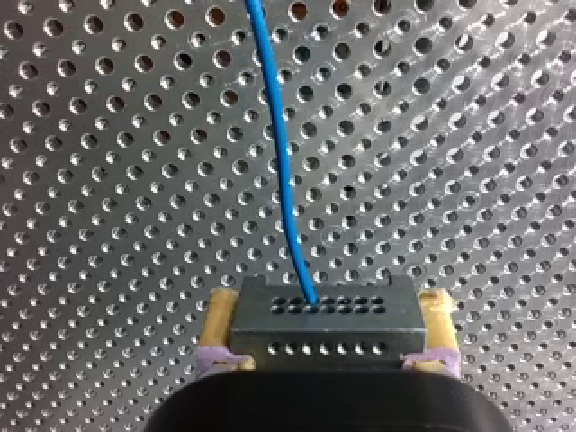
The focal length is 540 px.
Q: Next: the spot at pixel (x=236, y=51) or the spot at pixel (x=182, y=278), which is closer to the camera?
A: The spot at pixel (x=236, y=51)
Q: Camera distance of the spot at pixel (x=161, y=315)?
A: 37.1 cm
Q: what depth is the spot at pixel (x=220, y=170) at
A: 30.9 cm
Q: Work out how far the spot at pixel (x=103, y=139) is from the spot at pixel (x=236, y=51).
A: 9.0 cm
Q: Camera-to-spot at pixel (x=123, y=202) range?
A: 32.5 cm
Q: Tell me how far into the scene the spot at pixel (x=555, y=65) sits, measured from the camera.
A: 26.7 cm
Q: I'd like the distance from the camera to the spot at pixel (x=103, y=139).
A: 30.4 cm
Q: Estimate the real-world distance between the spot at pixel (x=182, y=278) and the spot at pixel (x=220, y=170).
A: 8.3 cm
